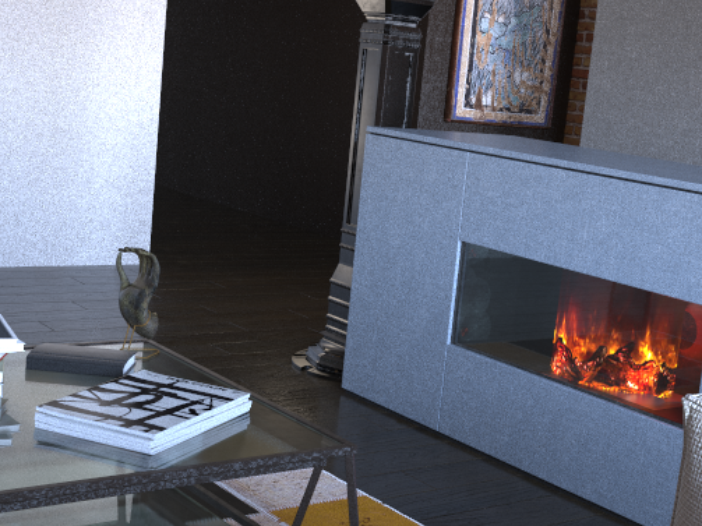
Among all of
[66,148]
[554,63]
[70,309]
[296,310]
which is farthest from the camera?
[554,63]

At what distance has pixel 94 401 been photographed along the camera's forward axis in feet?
6.76

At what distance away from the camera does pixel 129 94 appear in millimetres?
5626

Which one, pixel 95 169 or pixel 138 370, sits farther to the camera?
pixel 95 169

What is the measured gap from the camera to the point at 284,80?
7.65 meters

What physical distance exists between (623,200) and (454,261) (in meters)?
0.65

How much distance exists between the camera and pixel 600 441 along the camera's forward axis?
3019 mm

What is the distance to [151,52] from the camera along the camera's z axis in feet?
18.5

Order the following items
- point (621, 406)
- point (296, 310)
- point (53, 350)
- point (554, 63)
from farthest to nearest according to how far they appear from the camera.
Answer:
point (554, 63) > point (296, 310) > point (621, 406) > point (53, 350)

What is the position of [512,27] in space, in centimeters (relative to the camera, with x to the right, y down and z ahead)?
(89, -130, 679)

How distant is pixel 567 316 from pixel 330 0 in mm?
4479

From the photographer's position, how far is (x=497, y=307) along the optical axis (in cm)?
335

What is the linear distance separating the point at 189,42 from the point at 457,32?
2638mm

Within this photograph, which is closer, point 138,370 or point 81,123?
point 138,370

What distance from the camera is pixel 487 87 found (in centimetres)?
677

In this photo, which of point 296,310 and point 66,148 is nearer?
point 296,310

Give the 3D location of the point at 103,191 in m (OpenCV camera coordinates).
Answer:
(-1.10, -0.32, 5.64)

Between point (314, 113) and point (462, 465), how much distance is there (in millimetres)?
4365

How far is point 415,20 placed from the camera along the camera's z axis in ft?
13.3

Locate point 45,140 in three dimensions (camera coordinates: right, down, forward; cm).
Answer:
(-131, -53, 544)

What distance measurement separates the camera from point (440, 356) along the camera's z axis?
138 inches

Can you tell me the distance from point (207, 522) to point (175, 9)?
275 inches

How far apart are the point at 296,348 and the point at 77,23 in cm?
192
